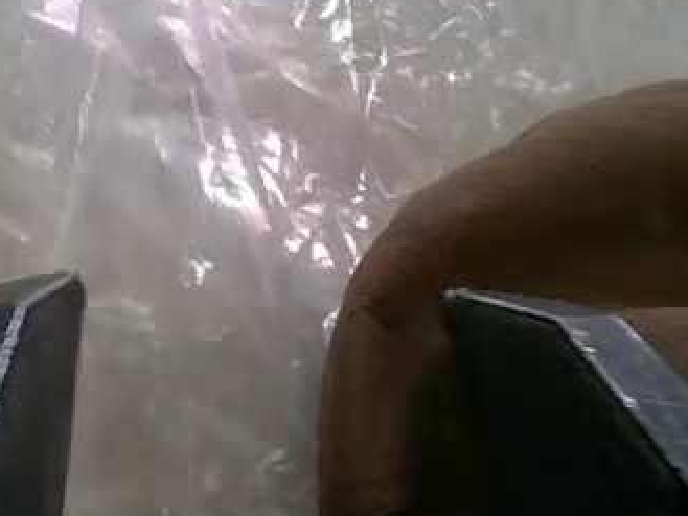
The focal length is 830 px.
Measured from the camera, the surface at (120, 74) is 0.13 metres away.
Of the surface at (454, 498) and the surface at (216, 101), the shallower in depth is the surface at (454, 498).
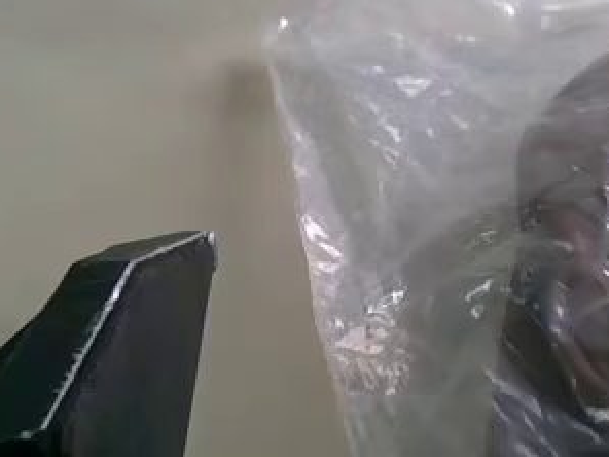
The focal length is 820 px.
Measured from the camera, the bag @ (431, 149) is 0.23 metres away.
Of the surface at (15, 383) and the surface at (346, 122), the shallower in depth is the surface at (15, 383).
